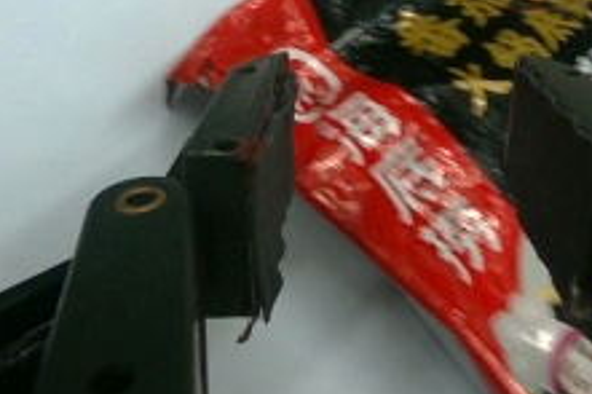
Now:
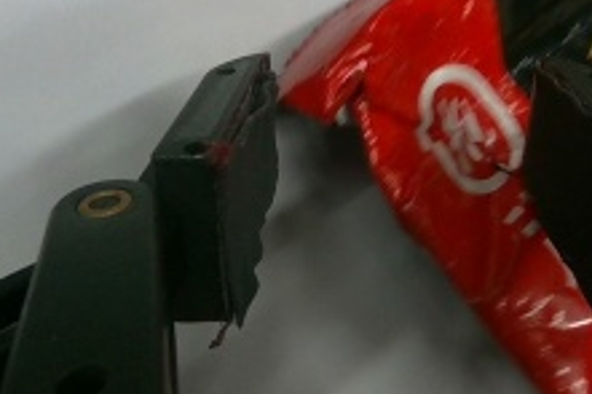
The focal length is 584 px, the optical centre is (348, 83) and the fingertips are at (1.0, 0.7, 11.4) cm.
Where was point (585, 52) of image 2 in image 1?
[390, 30]
